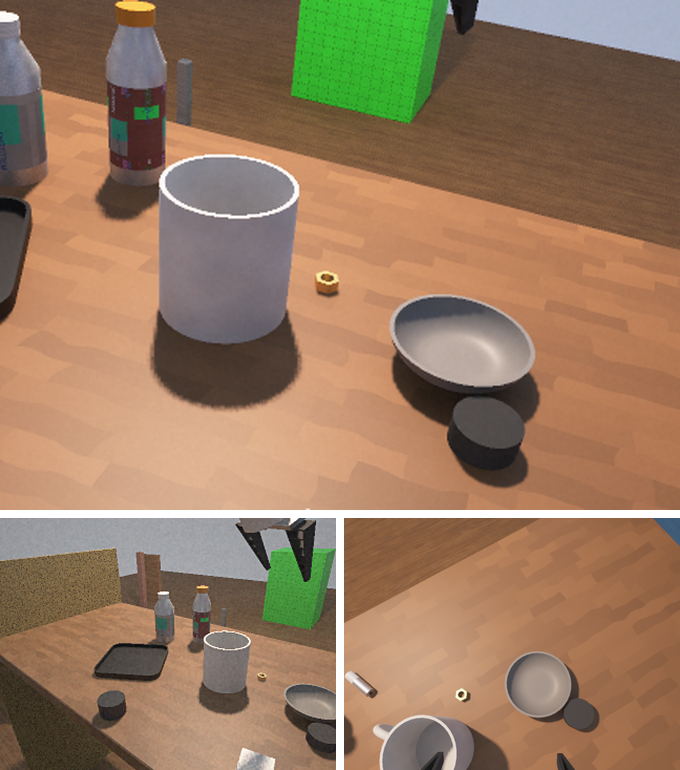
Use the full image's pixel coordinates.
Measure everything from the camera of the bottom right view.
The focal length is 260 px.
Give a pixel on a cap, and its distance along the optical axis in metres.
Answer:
(578, 713), 0.365 metres

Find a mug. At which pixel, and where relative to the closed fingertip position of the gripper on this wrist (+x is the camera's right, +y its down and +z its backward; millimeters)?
[425,743], offset (-119, 76, -224)

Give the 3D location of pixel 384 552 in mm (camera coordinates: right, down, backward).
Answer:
(-687, -494, -1410)

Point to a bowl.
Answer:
(537, 684)

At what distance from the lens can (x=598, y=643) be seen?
1.346 feet

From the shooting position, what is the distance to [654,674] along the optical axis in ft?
1.282

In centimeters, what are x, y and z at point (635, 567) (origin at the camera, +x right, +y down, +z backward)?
(20.9, -13.0, -44.5)

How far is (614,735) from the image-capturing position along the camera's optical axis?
1.213ft

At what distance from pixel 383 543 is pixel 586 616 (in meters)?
1.393

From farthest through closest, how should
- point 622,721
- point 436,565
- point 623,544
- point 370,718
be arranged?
point 436,565, point 623,544, point 370,718, point 622,721

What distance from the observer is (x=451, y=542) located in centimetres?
139.8

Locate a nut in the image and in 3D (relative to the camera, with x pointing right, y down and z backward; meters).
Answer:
(458, 693), at (-0.081, 0.075, -0.397)

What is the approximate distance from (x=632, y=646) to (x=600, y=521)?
0.784 feet

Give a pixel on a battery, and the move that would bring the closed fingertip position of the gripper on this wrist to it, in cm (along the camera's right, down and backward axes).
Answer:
(359,683), offset (-22.7, -0.6, -24.6)

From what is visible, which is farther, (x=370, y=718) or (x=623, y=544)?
(x=623, y=544)

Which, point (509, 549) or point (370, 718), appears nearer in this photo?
point (370, 718)

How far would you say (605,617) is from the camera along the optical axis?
0.422m

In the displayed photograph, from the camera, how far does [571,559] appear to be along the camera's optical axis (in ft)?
1.501

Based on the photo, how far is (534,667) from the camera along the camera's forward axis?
40.1cm

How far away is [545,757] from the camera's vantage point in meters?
0.368

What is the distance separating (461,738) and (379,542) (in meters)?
1.457

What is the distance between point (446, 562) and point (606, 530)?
3.451 ft
